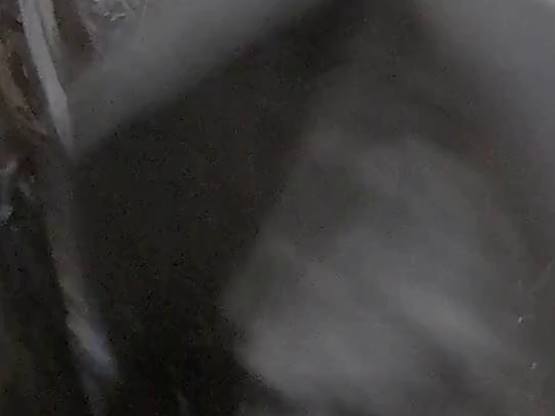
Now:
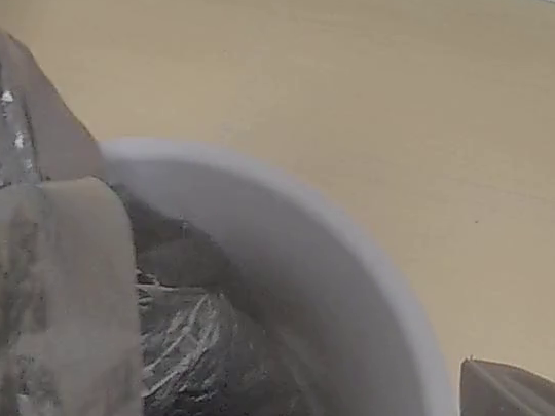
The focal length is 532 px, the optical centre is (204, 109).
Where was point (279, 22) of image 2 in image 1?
out of view
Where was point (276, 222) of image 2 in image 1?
[471, 20]
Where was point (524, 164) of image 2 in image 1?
out of view
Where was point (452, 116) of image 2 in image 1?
out of view
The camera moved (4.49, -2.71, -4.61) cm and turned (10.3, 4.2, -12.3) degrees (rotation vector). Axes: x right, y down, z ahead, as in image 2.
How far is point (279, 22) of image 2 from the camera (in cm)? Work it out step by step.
In image 1: out of view, so can't triangulate
Depth by eye ≈ 58.4 cm
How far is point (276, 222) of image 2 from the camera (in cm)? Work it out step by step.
In image 1: (471, 20)
Lens distortion: too large to triangulate
Depth by eye ≈ 21.1 cm
